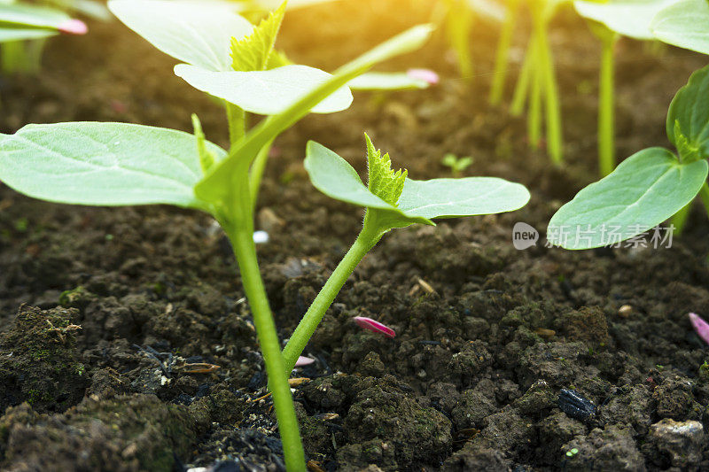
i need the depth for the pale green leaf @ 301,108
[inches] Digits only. 7.4
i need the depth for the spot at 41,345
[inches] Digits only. 9.1
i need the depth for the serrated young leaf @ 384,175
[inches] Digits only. 8.4
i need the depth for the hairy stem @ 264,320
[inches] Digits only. 7.9
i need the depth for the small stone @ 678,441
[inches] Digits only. 8.4
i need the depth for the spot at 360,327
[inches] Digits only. 10.1
